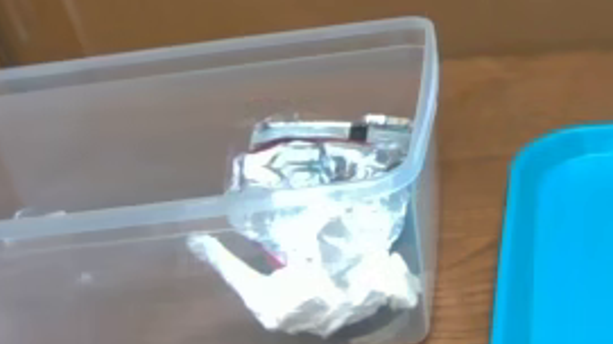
Query: Judging from the image, how far is the surface at (455, 254) from the paper scrap near (313, 279)?
Result: 10.7 cm
Query: Between the surface at (297, 261) and the surface at (505, 57), which is at greater depth?
Result: the surface at (505, 57)
Query: At what distance from the camera does the surface at (455, 254) appear?
Result: 39.0 cm
Query: Depth of the paper scrap near (313, 279) from the viewer?
Result: 31.5 cm
Query: What's the camera's distance to the surface at (268, 152)?
Result: 37.6 cm
Query: Does the surface at (546, 229) sit beyond the 19 cm mark from the camera?
Result: yes
Query: Which is at less depth: the surface at (519, 62) or the surface at (575, 274)?
Result: the surface at (575, 274)
